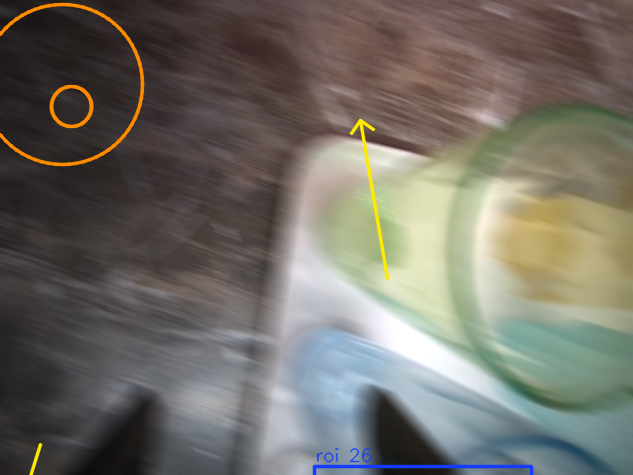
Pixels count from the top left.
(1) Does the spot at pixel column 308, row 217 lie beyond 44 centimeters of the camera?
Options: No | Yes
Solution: No
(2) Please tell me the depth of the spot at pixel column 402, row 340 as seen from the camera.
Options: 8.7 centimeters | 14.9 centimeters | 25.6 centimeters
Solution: 25.6 centimeters
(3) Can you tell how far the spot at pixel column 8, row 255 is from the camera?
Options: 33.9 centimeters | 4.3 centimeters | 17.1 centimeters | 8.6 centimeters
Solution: 17.1 centimeters
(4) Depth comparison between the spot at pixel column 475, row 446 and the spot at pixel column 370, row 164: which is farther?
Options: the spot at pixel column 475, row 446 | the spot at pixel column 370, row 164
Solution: the spot at pixel column 370, row 164
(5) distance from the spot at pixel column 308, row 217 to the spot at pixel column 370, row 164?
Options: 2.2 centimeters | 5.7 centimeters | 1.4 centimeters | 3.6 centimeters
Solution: 5.7 centimeters
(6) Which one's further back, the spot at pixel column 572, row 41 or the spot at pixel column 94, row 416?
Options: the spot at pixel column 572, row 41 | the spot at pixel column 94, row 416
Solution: the spot at pixel column 572, row 41
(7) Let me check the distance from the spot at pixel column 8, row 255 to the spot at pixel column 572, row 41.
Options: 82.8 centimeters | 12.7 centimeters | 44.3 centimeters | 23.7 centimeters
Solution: 44.3 centimeters
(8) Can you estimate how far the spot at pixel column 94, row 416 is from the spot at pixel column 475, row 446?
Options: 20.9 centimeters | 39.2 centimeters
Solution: 20.9 centimeters
